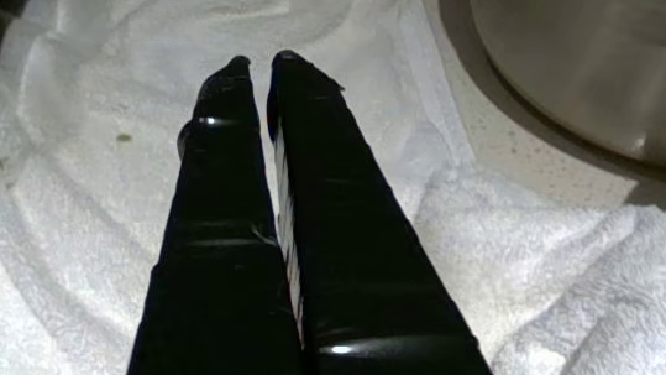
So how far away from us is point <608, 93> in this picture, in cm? 43 cm
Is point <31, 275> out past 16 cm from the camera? yep
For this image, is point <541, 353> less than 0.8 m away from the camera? yep
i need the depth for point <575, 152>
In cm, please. 47 cm
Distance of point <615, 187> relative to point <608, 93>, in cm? 6 cm
